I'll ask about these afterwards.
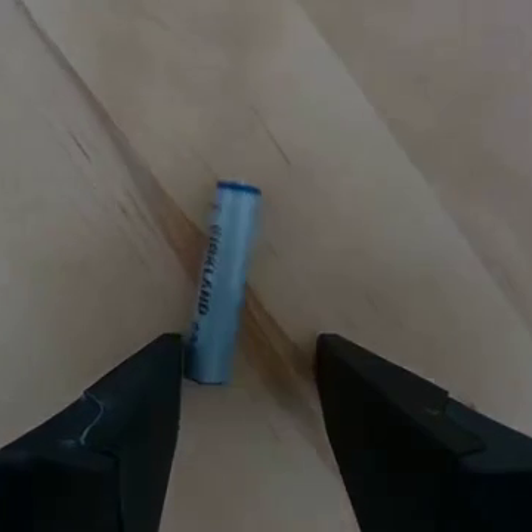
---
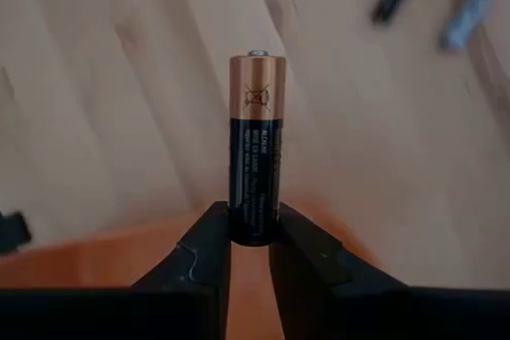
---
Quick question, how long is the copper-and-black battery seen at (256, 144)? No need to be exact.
Approx. 48 mm

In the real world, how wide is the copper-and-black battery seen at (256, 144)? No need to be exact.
Approx. 13 mm

